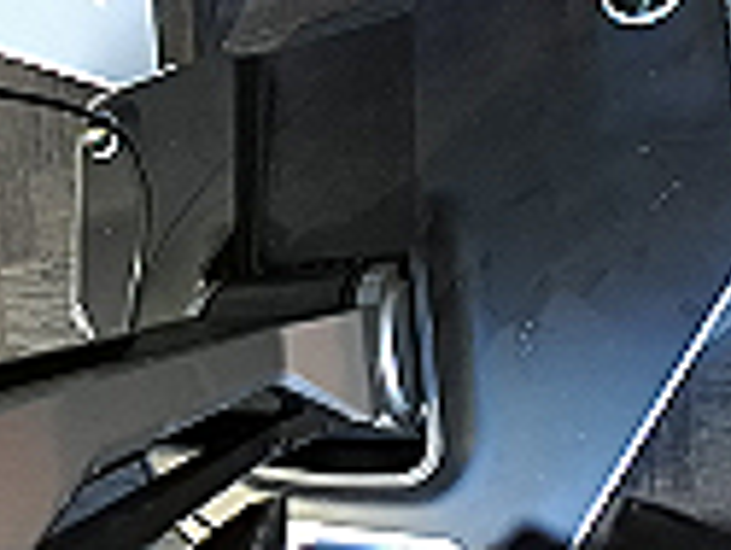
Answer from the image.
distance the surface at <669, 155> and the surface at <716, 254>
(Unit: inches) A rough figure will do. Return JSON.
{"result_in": 3}
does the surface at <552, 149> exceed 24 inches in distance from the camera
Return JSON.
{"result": false}
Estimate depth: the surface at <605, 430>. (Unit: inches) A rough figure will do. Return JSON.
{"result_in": 14}
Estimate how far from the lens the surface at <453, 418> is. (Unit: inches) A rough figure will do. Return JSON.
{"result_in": 16}
